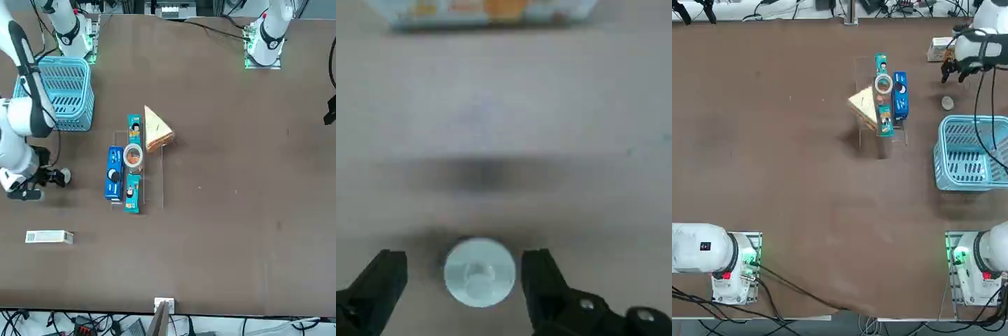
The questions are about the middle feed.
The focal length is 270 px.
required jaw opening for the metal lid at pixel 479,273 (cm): 6.2
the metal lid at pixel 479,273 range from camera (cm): 23.3
